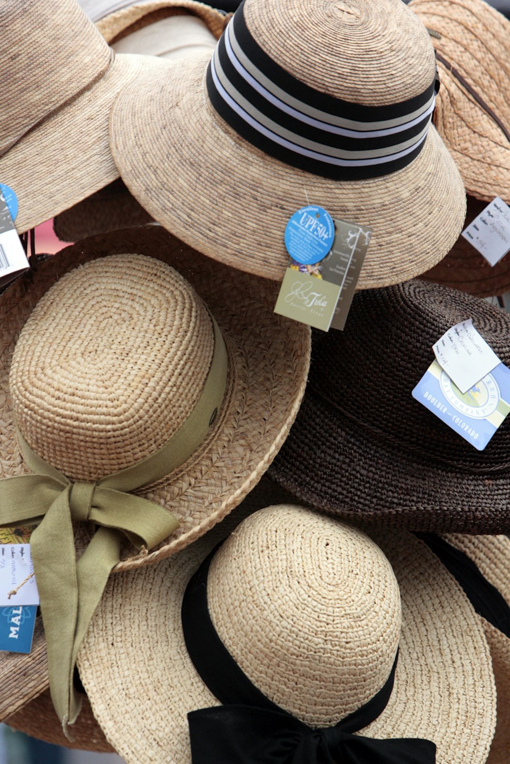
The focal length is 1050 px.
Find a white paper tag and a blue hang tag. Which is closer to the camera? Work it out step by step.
White paper tag: at (465, 355), depth ≈ 93.9 cm
Blue hang tag: at (309, 235), depth ≈ 84.0 cm
Depths: 84.0 < 93.9
Closer to the camera: blue hang tag
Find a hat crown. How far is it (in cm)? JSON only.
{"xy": [110, 364], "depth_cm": 83.7}
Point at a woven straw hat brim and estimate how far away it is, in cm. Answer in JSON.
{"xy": [269, 188], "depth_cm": 84.3}
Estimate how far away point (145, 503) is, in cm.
85.8
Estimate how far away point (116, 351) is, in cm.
84.7
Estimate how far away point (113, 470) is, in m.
0.86
